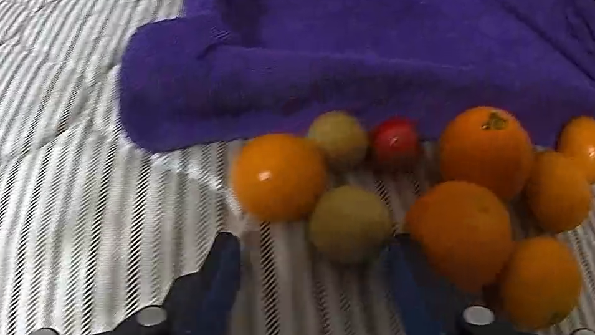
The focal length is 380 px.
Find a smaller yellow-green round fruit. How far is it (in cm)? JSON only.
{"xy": [349, 225], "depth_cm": 11.8}
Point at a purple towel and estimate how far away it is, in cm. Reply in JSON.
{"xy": [311, 14], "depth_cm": 21.9}
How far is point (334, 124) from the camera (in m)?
0.144
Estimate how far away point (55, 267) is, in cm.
10.9
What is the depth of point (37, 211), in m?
0.120
